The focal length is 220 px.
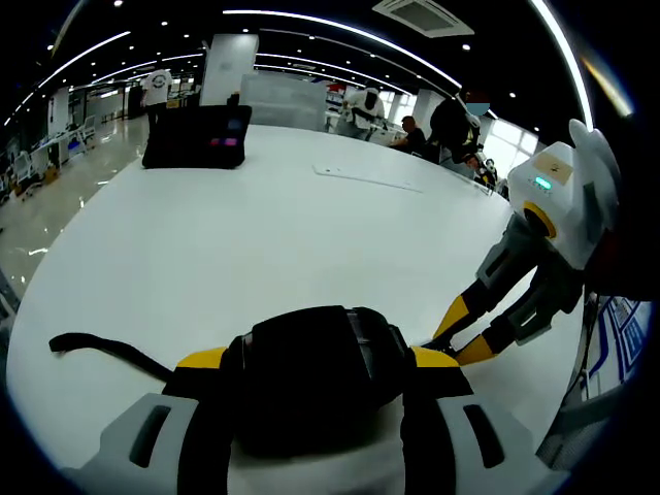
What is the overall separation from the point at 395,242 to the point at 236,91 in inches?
210.13

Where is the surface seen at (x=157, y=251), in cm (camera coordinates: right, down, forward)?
(-18.0, 0.0, 18.4)

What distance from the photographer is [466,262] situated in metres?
0.314

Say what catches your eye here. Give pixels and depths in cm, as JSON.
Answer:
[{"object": "case", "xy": [309, 382], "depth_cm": 6.4}]

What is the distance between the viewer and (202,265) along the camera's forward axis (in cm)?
18.9

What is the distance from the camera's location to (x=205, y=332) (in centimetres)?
14.0

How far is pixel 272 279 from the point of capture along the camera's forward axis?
199 mm

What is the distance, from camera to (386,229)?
1.067 feet

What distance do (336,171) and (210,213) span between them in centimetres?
32.6

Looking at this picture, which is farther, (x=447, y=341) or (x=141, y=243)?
(x=141, y=243)

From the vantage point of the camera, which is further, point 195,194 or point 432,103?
point 432,103

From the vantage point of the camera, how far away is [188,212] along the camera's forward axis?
24.7cm

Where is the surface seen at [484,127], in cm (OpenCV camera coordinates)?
(459.3, -355.8, 424.4)

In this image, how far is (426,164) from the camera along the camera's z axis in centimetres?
105.8

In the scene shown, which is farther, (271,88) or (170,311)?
(271,88)

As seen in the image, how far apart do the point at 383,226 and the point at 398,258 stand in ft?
0.250

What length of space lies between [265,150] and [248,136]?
19.3cm

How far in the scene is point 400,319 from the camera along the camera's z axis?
19.6 cm
